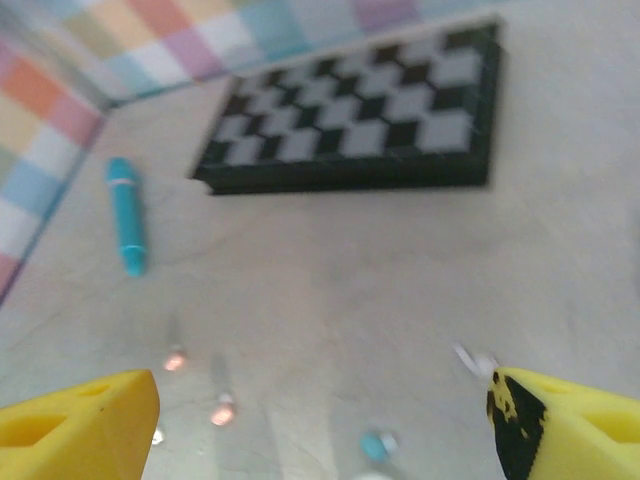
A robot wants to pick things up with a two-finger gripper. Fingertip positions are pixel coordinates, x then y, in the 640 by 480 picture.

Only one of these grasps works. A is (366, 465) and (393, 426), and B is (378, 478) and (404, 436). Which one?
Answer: A

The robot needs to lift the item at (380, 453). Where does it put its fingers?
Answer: [[362, 465], [392, 422]]

